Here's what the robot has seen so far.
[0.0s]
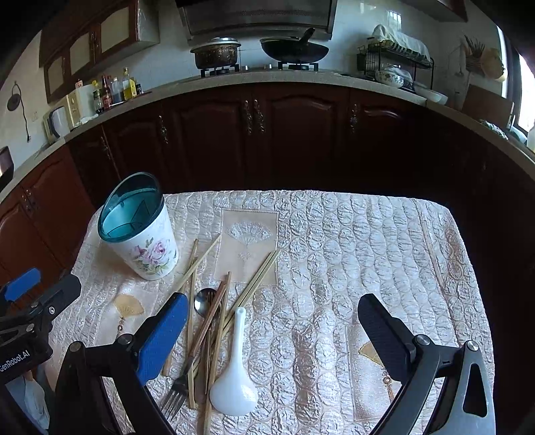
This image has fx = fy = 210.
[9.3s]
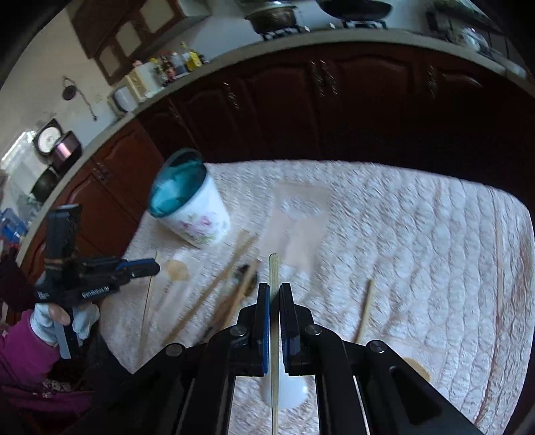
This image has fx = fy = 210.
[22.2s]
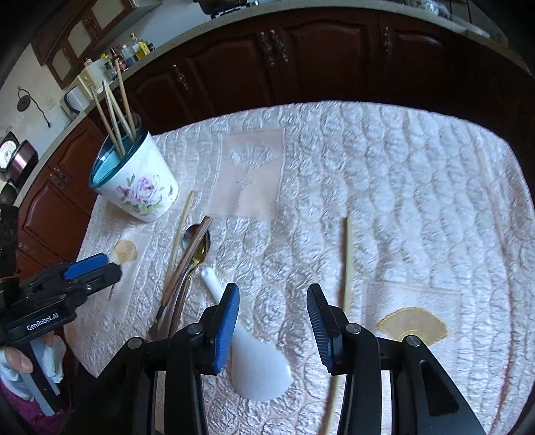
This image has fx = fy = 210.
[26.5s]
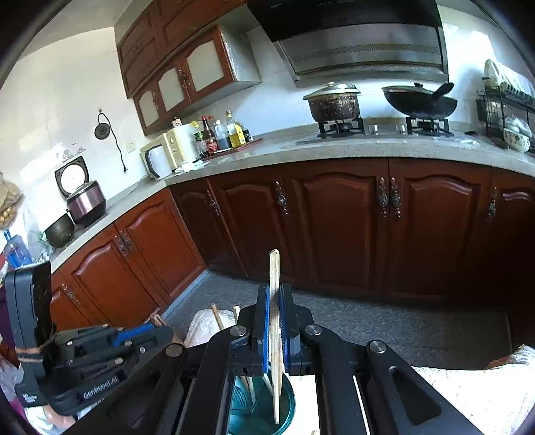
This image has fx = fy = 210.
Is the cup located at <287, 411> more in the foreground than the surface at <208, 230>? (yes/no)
Yes.
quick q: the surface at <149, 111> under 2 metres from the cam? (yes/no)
Yes.
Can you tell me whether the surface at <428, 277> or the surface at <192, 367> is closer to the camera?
The surface at <192, 367>.
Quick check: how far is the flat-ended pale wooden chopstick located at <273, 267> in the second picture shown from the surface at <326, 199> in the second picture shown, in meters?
0.204 metres.
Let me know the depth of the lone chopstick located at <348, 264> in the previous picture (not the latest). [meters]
0.181 metres.
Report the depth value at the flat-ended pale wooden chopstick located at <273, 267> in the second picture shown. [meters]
0.139 metres.
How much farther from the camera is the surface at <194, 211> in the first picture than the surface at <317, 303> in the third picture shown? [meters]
0.311 metres.
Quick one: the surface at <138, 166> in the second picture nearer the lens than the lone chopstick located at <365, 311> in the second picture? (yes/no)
No.
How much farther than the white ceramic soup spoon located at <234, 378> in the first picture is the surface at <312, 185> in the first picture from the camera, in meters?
0.851 metres.
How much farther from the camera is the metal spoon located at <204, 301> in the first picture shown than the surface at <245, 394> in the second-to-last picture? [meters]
0.146 metres.
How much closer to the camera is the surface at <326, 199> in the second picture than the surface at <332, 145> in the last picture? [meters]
0.287 metres.
